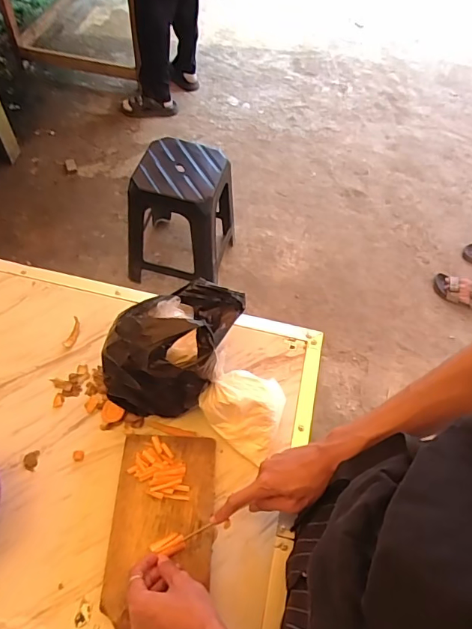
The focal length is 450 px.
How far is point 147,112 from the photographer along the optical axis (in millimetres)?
2180

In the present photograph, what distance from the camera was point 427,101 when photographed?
2.47 m

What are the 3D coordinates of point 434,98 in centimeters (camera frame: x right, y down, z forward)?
(108.9, -118.8, 249.2)

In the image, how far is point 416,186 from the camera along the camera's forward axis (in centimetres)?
210.4

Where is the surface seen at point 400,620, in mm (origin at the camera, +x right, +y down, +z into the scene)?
(103, 192, 284)

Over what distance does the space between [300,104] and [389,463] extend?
2277mm

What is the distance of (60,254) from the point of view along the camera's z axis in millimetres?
1763

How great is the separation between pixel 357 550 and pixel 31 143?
2222 millimetres

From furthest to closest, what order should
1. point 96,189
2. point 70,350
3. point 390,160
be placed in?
point 390,160, point 96,189, point 70,350

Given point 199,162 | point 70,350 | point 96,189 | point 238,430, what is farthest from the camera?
point 96,189

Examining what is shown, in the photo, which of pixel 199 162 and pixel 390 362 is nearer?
pixel 199 162

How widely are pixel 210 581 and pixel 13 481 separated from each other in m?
0.30

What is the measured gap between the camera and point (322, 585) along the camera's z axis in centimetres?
38.6

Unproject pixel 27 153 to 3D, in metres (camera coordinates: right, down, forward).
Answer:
(-0.937, -0.721, 2.036)

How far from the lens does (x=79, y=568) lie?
1.940ft

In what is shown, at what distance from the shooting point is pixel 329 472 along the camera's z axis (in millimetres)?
537

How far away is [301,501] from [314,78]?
248.3 cm

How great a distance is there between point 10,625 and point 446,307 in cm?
166.3

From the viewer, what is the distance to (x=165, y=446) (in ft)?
2.16

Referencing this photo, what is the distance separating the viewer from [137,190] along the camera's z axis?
1376 millimetres

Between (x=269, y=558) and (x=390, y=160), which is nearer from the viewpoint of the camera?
(x=269, y=558)

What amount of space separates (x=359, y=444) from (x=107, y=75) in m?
2.35

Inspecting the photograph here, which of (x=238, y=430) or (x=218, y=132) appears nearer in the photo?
(x=238, y=430)
